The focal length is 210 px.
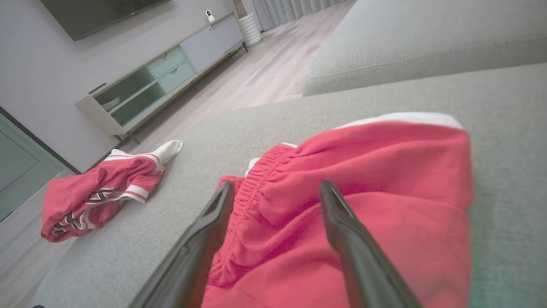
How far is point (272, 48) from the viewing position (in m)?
2.403

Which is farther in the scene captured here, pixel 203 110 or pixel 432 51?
pixel 203 110

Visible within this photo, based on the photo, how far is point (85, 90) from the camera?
1.772m

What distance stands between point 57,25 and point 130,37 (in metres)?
0.578

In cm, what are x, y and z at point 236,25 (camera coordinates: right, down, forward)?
(-48.4, -188.3, 269.0)

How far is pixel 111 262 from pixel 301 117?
0.959 feet

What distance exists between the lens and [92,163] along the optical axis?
73.41 inches

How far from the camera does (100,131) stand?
6.230 feet

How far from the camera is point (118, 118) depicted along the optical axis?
1.792m

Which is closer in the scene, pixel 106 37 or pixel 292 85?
pixel 292 85

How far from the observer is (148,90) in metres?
1.948

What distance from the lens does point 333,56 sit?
47.7cm

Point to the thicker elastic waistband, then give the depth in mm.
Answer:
[260,171], 127 mm

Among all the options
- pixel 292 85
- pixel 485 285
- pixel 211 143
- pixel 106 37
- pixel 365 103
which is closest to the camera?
pixel 485 285

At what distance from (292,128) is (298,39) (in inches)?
94.03

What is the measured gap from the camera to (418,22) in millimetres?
400

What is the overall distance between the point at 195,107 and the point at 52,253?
56.87 inches

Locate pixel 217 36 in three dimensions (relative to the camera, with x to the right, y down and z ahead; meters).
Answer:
(-0.663, -1.589, 2.452)
